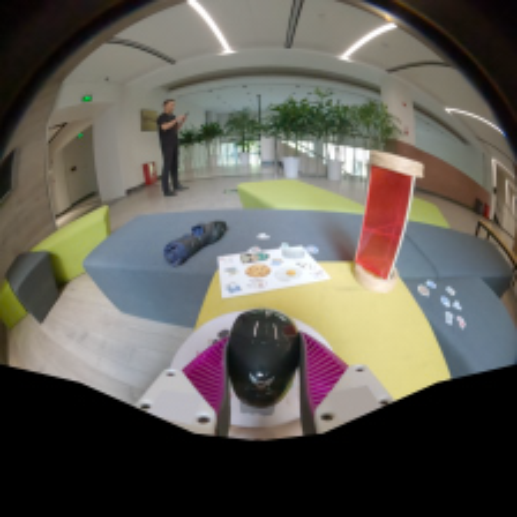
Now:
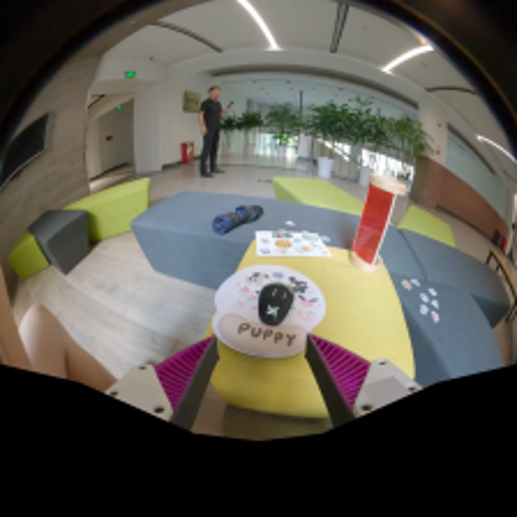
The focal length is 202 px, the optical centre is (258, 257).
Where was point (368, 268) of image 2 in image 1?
[382, 286]
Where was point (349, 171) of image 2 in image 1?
[317, 168]
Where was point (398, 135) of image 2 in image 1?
[363, 122]
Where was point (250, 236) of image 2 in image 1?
[213, 265]
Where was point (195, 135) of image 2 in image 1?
[155, 154]
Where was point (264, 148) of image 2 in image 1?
[227, 158]
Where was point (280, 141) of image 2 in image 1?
[242, 149]
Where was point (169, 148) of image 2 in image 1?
[131, 171]
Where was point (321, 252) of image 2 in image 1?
[314, 274]
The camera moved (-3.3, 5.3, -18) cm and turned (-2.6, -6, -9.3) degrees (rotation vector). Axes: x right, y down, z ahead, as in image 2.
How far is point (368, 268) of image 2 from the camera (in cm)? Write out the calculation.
In image 1: (382, 286)
Lens distortion: too large to triangulate
Estimated depth ~ 49.9 cm
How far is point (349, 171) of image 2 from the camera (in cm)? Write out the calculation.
In image 1: (317, 168)
Lens distortion: too large to triangulate
Estimated depth ~ 436.4 cm
